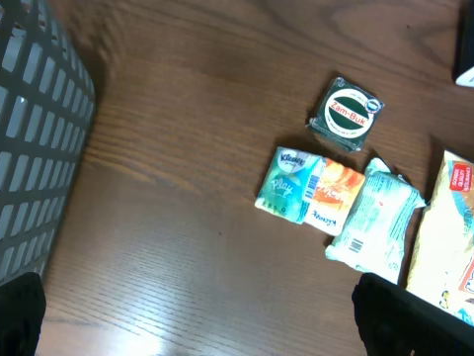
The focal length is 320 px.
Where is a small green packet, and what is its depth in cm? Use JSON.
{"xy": [350, 108], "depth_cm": 35.8}
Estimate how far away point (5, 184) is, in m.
0.22
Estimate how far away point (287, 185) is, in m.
0.34
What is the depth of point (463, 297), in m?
0.34
